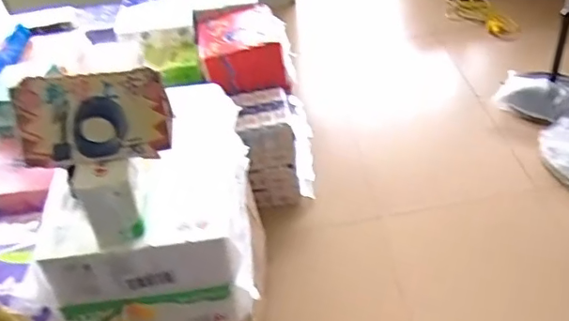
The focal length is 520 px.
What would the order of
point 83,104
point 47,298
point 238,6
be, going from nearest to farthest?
point 83,104
point 47,298
point 238,6

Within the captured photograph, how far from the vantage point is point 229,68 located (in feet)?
6.333

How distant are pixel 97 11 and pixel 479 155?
1.782m

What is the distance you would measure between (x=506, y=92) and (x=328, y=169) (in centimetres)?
94.6

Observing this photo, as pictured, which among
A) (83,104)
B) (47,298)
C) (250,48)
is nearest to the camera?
(83,104)

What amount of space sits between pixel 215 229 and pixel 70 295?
1.021 feet

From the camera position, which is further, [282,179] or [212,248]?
[282,179]

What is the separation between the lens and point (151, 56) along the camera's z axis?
1.987 metres

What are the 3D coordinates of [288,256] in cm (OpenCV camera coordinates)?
(1.7, 34.6, 188.6)

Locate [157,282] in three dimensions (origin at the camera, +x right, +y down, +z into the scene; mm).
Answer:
(-248, 239, 1056)

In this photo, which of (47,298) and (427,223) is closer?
(47,298)

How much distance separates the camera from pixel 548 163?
1.948m

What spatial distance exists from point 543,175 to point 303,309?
1.070 metres

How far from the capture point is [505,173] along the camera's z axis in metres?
2.028

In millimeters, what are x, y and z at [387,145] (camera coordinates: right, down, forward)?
(431, -61, 2151)

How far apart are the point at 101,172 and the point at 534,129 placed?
1828mm

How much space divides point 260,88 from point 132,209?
43.22 inches

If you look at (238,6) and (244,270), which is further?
(238,6)

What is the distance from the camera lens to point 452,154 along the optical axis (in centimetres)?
211.9

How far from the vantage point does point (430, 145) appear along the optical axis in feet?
7.117

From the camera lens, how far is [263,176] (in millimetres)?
1900

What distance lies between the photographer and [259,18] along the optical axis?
2.041 m

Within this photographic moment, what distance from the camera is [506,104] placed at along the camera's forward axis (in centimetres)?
224.9
